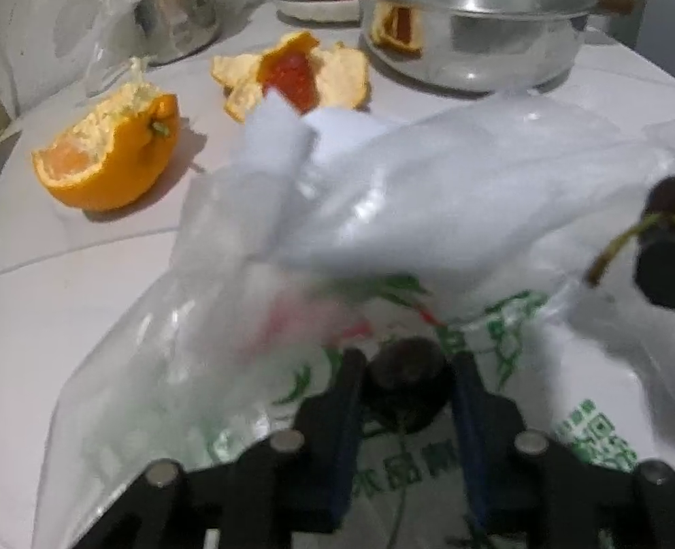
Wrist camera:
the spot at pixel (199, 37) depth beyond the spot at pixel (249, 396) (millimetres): 222
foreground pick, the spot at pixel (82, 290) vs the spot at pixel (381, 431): spot at pixel (381, 431)
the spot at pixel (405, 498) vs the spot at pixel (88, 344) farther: spot at pixel (88, 344)
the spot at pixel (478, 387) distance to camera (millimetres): 97
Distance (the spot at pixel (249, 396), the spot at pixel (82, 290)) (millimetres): 134
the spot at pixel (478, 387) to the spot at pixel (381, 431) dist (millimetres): 48
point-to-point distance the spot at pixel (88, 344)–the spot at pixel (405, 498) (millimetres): 153
